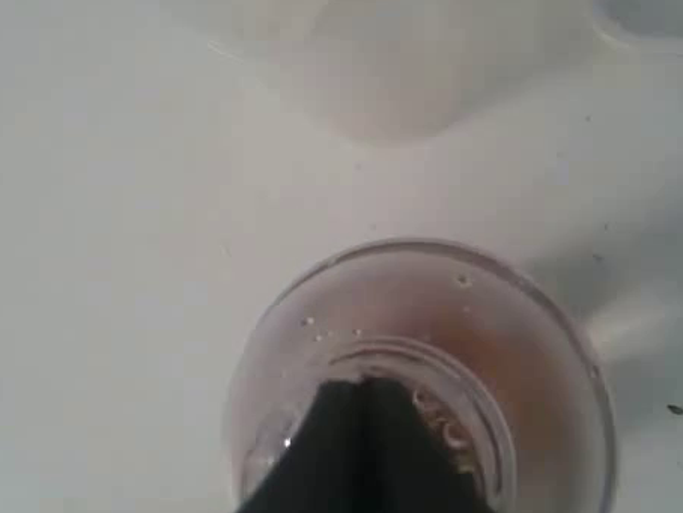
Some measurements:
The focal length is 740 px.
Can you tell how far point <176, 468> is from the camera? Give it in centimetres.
36.0 cm
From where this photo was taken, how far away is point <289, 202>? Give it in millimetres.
361 mm
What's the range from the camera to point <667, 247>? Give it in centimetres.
30.8 cm
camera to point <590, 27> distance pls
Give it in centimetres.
32.8 cm
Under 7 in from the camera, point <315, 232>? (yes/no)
no
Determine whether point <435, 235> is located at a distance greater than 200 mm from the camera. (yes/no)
yes
